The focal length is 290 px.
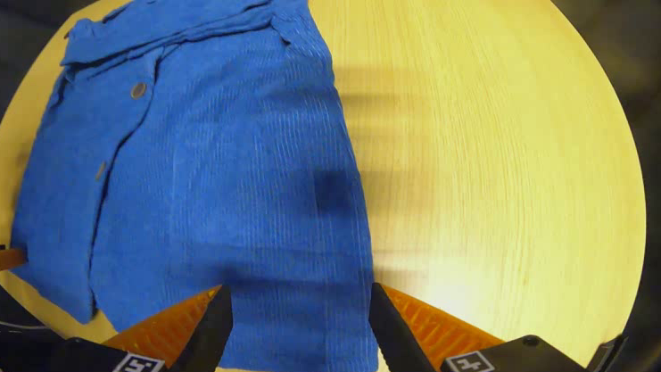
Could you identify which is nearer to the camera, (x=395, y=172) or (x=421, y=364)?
(x=421, y=364)

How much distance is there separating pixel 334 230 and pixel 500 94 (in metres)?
0.218

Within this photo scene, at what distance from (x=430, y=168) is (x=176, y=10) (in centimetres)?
41.5

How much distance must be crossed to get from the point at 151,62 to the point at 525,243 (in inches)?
17.10

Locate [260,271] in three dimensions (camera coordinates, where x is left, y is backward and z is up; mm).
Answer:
(48, -191, -70)

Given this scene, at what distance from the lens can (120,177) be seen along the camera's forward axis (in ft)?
0.722

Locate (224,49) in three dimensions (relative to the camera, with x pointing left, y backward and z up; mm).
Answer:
(110, -261, 168)

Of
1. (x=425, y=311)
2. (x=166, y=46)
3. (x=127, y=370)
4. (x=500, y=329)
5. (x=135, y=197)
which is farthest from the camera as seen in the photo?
(x=166, y=46)

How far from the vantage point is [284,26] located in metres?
0.262

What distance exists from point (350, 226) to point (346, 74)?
155 mm

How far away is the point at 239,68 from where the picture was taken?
25.0 centimetres

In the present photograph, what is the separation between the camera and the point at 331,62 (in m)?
0.247

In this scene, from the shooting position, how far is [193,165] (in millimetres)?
218

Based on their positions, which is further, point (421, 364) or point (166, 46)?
point (166, 46)

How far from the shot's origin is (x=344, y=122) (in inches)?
8.91

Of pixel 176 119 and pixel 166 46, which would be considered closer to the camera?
pixel 176 119

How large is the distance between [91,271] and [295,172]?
23.2 cm

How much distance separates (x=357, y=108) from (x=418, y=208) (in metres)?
0.106

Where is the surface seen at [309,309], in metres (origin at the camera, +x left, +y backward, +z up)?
(0.013, -0.184, -0.098)

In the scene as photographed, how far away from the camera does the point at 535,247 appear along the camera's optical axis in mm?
194

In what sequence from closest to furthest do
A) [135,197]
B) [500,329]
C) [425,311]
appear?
1. [425,311]
2. [500,329]
3. [135,197]

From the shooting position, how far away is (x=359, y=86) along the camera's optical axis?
0.241 meters

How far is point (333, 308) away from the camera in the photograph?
0.604ft
